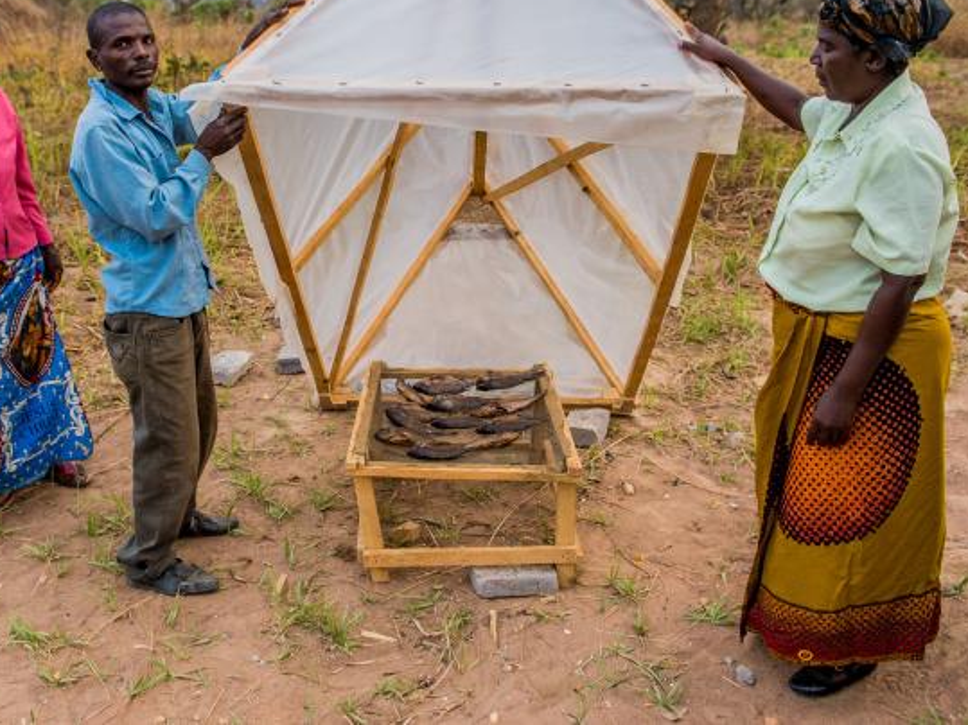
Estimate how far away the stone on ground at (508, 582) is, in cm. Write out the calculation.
Edge pixels: (469, 583), (558, 581)
True span ≈ 29.1 cm
Span in the image = √((558 - 469)² + (583 - 581)²) = 89 px
Focal length ≈ 830 px
Distance from the camera = focal length · true span / span in the image = 830 · 29.1 / 89 = 271.4 cm
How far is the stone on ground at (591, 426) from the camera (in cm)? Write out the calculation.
Edge pixels: (567, 421), (610, 421)
True span ≈ 18.7 cm
Span in the image = 610 - 567 = 43 px
Distance from the camera = focal length · true span / span in the image = 830 · 18.7 / 43 = 361.0 cm
